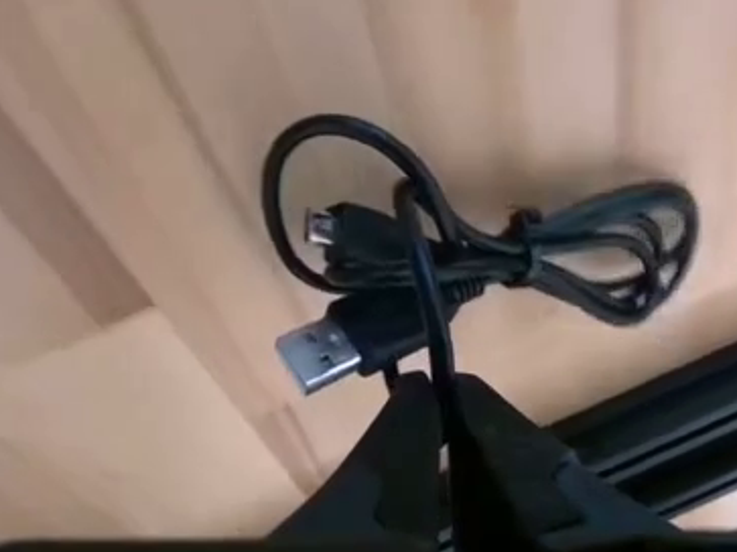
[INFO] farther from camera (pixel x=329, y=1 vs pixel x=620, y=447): pixel x=620, y=447
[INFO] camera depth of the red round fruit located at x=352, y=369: not in view
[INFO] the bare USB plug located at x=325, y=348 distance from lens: 138 millimetres
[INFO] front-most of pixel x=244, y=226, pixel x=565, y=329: pixel x=244, y=226
